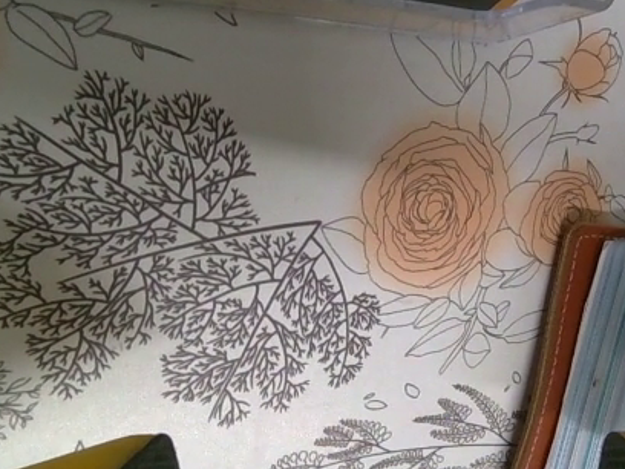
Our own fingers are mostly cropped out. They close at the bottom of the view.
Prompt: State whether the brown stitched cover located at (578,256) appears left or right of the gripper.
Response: right

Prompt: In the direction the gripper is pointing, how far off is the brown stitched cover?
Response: about 7.1 centimeters

